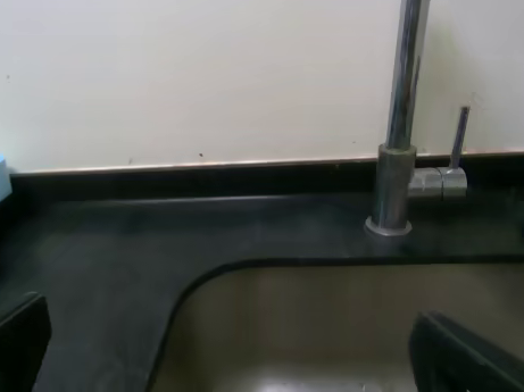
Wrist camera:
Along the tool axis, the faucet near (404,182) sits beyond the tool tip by 22.6 cm.
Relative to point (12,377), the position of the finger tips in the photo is higher.
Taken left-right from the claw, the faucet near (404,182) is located 14.2 cm to the right.
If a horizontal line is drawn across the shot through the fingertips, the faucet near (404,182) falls above it.
